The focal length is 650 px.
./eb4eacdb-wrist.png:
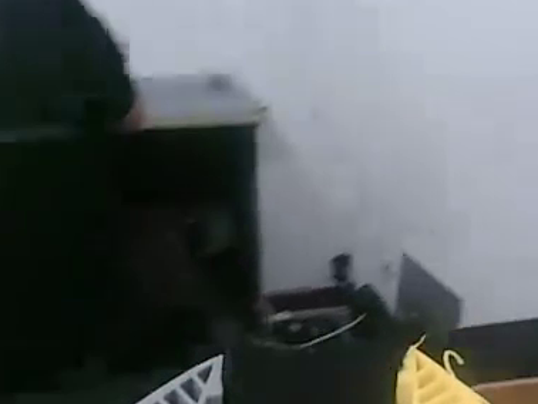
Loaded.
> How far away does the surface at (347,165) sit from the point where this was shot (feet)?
Approximately 5.5 ft.
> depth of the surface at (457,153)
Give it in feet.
Estimated at 4.0 ft.
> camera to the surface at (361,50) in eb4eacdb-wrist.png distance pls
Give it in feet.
It's about 5.0 ft away.
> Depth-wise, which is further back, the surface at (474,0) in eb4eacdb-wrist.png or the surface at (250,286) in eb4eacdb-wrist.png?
It's the surface at (250,286) in eb4eacdb-wrist.png.
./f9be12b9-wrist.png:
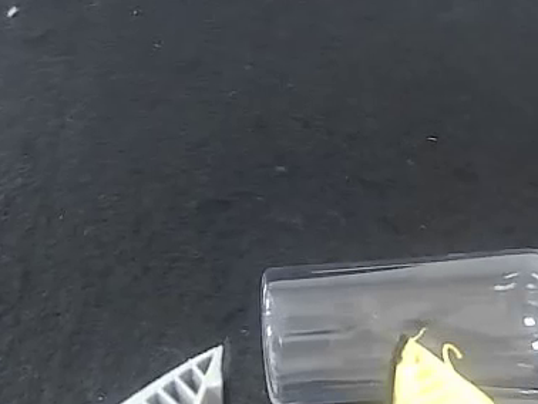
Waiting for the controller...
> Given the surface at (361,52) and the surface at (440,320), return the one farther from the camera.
The surface at (361,52) sits farther back.
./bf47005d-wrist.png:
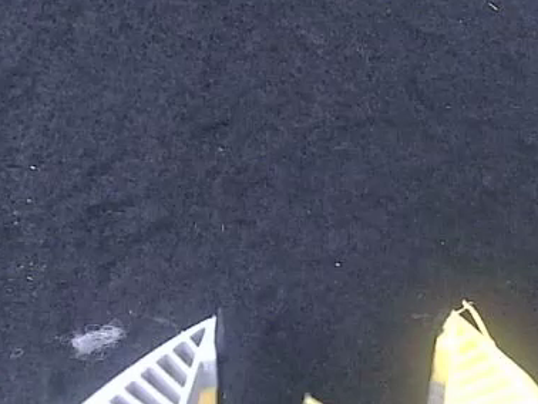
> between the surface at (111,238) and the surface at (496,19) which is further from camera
The surface at (496,19).
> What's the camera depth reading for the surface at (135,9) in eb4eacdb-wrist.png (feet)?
The depth is 5.5 ft.
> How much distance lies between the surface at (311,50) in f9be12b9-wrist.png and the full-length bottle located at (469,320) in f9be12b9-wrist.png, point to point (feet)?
Roughly 0.6 ft in a straight line.
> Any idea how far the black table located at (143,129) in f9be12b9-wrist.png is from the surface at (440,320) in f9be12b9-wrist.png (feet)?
Roughly 0.6 ft in a straight line.
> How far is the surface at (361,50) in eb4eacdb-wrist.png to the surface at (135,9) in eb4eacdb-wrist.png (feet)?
It comes to 1.9 ft.
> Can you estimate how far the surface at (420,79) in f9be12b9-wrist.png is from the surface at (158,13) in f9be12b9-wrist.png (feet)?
It's about 0.5 ft.
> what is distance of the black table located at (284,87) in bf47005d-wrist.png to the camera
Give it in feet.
0.7 ft.
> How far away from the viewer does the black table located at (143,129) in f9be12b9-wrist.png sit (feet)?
The depth is 1.0 ft.
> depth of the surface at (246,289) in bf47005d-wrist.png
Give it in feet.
I'd say 0.6 ft.
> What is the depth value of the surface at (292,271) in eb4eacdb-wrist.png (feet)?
It's about 6.0 ft away.
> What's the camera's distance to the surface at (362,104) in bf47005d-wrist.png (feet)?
Maybe 0.7 ft.
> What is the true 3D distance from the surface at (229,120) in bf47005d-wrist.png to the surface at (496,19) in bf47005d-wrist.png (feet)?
Close to 0.4 ft.
